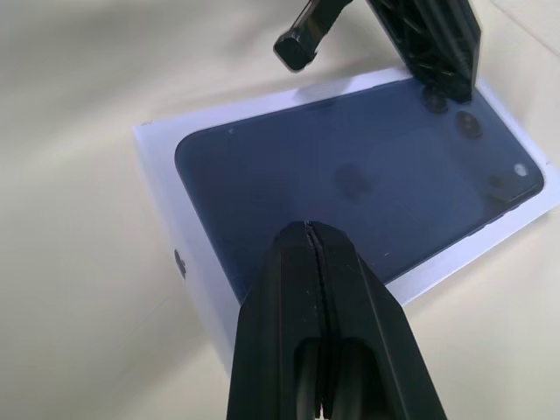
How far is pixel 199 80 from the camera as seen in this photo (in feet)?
0.550

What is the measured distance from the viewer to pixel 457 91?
0.497ft

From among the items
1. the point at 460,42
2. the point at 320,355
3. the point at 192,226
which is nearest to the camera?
the point at 320,355

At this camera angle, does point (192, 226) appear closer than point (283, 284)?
No

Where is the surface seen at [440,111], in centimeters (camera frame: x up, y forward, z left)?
(4.3, 14.9, -7.2)

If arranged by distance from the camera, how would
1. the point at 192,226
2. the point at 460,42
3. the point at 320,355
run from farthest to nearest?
the point at 460,42 → the point at 192,226 → the point at 320,355

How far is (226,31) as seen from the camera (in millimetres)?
186

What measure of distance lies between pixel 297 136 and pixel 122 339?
9.2cm

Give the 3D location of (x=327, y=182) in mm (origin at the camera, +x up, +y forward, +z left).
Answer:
(9, 116, -17)

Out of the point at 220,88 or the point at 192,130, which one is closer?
the point at 192,130

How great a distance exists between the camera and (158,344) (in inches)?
4.57

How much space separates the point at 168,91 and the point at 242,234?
3.83 inches

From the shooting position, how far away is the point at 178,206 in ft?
0.324

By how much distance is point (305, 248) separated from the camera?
0.076 m

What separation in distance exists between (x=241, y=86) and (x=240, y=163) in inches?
3.00

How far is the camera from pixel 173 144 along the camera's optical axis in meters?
0.104

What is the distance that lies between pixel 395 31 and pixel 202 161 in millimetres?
97

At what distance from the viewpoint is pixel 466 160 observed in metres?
0.143

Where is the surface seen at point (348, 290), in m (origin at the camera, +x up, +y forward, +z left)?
(-0.015, 0.065, -0.014)

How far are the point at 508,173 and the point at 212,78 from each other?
0.142 metres

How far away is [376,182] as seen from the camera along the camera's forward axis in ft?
0.402

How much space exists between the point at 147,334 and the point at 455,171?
0.131 metres
